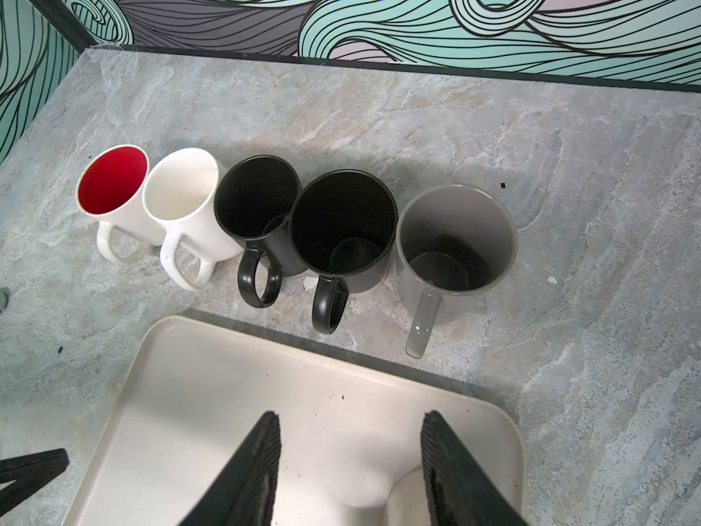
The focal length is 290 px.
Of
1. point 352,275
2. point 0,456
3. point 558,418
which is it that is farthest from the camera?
point 0,456

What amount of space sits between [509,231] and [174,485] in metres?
0.354

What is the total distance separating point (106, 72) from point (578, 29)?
71.8 cm

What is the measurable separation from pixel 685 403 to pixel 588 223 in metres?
0.163

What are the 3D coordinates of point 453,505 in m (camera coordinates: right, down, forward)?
(0.023, 0.051, 0.067)

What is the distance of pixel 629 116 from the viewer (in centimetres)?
34.5

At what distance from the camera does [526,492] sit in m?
0.238

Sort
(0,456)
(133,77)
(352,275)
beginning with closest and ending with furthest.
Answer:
(352,275) < (0,456) < (133,77)

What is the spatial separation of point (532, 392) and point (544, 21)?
402mm

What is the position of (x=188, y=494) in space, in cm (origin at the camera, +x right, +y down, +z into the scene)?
(-14.9, 19.8, 27.3)

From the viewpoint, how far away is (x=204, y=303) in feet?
1.106

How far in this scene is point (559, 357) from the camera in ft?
0.893

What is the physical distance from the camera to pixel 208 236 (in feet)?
0.968

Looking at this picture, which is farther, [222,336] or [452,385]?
[222,336]

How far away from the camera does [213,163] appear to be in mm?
291

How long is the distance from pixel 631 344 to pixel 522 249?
0.386ft

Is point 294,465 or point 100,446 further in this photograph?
point 100,446

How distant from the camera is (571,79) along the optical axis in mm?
390

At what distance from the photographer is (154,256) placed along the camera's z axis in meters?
0.368

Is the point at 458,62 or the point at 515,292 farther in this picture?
the point at 458,62

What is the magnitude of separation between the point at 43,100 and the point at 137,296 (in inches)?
18.91

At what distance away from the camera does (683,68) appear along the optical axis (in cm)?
35.7

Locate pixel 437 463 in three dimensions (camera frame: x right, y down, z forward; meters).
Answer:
(0.023, 0.049, 0.078)
